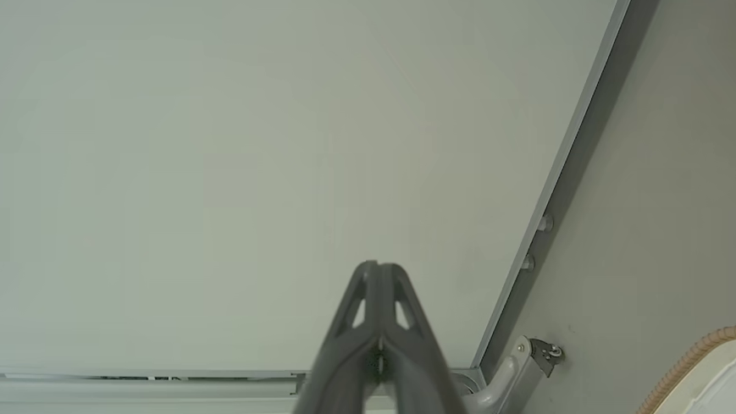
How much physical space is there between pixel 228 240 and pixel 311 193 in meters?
0.169

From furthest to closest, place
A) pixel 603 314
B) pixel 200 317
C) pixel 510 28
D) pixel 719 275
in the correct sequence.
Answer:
1. pixel 200 317
2. pixel 603 314
3. pixel 510 28
4. pixel 719 275

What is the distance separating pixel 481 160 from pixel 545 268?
30.5 cm

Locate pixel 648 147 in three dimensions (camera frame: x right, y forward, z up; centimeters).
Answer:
(41.0, 60.9, 8.6)

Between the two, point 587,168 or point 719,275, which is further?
point 587,168

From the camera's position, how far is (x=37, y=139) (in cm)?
58.2

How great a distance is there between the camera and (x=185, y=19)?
544 mm

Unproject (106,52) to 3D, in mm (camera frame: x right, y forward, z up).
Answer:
(-340, 545, 202)

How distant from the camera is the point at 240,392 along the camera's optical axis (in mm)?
808

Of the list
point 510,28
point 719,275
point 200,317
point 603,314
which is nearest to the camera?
point 719,275

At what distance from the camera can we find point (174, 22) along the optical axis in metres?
0.543

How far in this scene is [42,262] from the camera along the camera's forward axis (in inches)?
26.66

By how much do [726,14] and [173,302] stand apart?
0.933 meters

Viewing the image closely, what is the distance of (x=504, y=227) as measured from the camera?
76.3 centimetres

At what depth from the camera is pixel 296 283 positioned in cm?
77.7

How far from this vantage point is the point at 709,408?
1.218 feet

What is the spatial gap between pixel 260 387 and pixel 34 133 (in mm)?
593

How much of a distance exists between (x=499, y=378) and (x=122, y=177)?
760 mm

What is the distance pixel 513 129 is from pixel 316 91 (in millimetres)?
313

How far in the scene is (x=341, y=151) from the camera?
0.659 meters

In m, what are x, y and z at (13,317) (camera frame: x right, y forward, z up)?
(-0.646, 0.722, -0.201)

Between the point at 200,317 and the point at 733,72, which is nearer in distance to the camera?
the point at 733,72

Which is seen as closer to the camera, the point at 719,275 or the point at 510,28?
the point at 719,275
